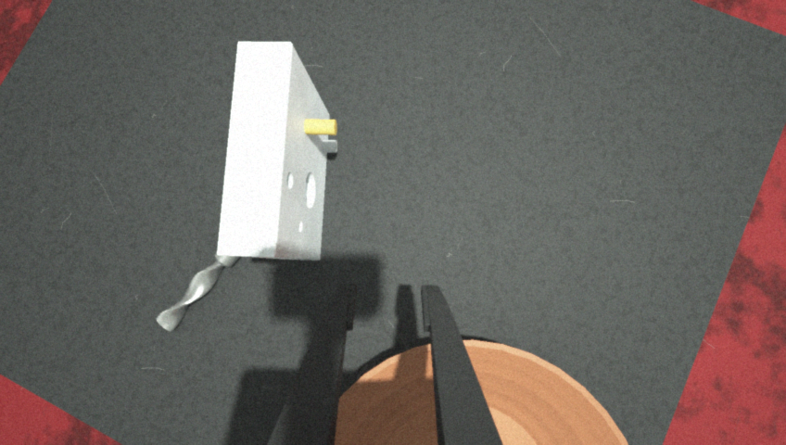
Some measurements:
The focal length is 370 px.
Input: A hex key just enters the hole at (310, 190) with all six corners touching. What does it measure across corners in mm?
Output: approximately 19 mm
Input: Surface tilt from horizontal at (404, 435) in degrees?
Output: approximately 0 degrees
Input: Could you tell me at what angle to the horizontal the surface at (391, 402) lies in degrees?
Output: approximately 33 degrees
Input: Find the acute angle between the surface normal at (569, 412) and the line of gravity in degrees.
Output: approximately 34 degrees
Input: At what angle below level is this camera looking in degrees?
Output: approximately 83 degrees
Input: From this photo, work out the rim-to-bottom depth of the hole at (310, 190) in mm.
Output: approximately 5 mm
